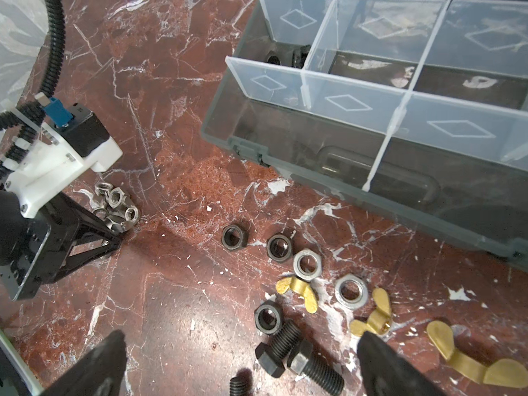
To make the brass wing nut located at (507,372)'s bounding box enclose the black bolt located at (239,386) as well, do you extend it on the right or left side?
left
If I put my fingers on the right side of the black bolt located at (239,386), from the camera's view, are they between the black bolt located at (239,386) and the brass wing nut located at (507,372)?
yes
